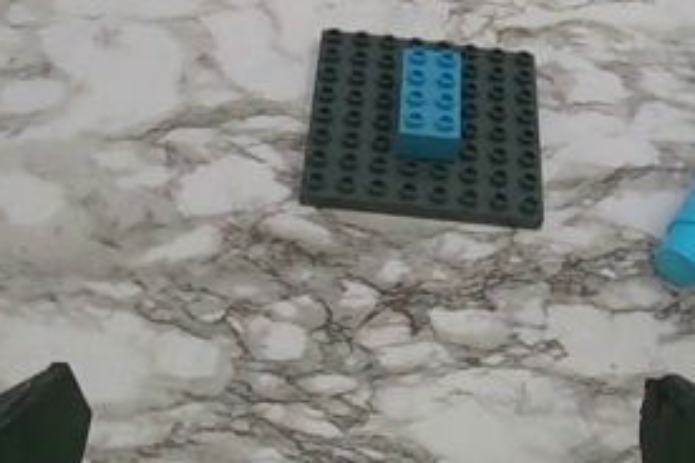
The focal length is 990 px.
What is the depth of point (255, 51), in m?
0.577
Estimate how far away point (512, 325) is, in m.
0.486
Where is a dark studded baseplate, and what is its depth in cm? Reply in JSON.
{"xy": [356, 172], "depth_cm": 52.0}
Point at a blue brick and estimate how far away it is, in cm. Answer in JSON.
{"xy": [429, 84], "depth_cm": 53.4}
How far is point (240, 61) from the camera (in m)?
0.572
